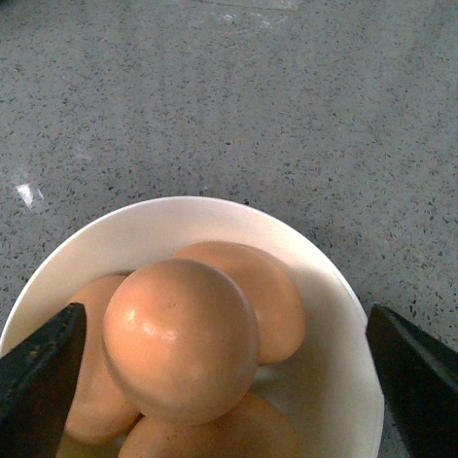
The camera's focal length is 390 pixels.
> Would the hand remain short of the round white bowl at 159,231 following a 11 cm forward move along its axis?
Nope
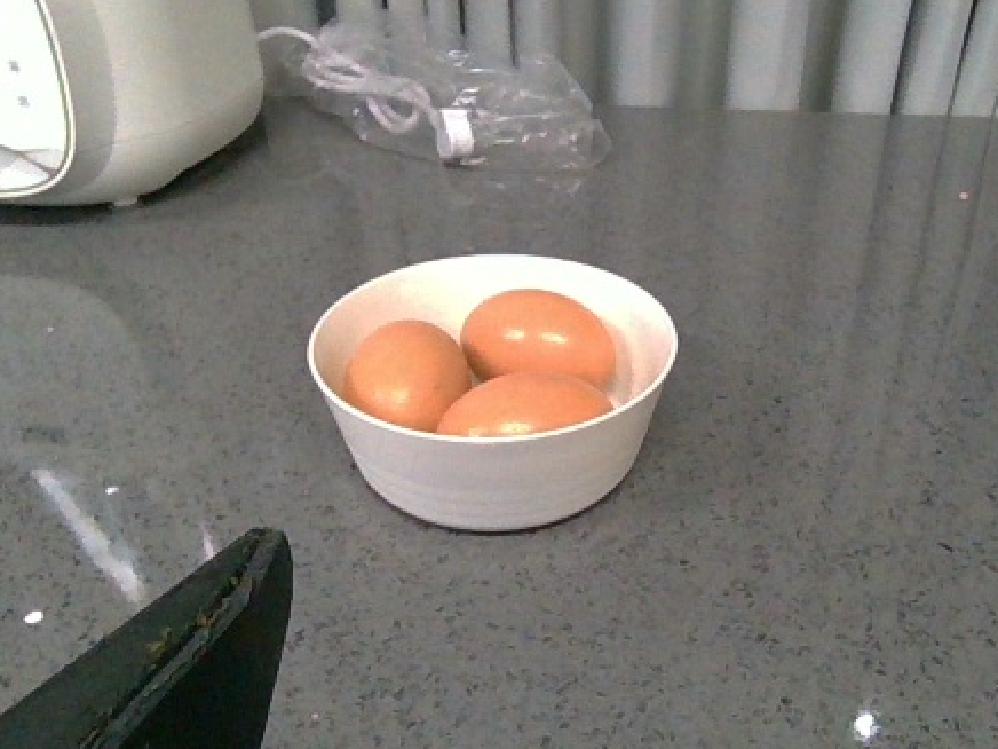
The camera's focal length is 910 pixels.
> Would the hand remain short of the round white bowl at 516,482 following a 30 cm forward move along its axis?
Nope
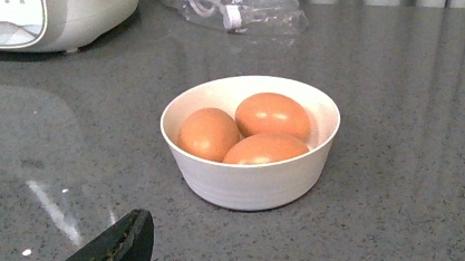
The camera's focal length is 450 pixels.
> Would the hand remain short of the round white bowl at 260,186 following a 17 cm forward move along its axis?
Nope
